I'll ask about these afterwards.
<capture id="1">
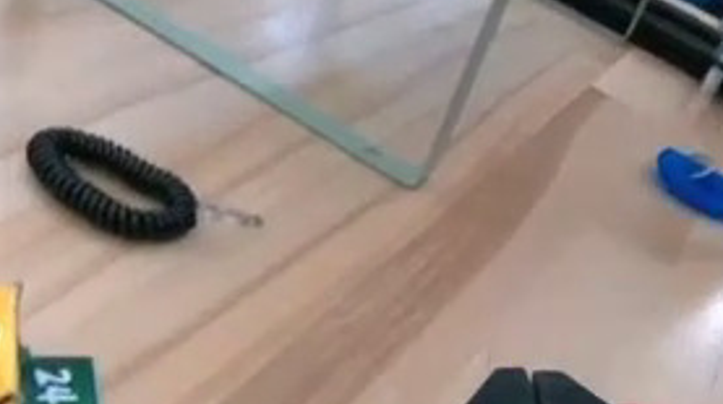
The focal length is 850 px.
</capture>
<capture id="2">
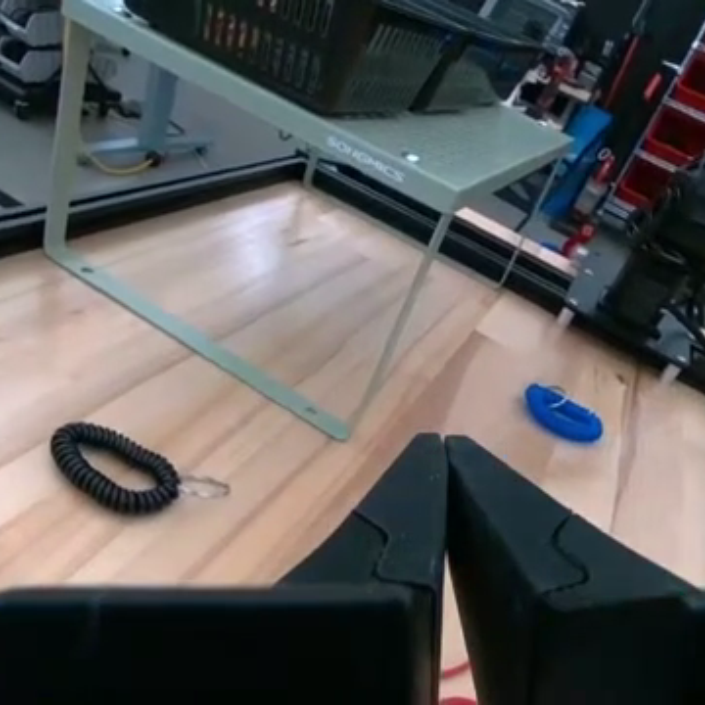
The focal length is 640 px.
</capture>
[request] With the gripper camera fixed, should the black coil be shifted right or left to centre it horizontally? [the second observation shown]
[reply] Right
